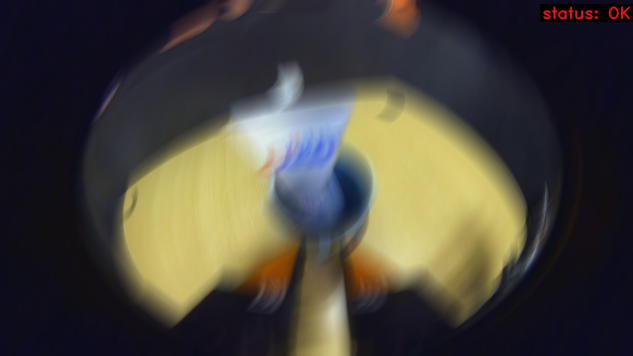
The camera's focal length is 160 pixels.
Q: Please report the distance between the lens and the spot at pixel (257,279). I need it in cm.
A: 7.6
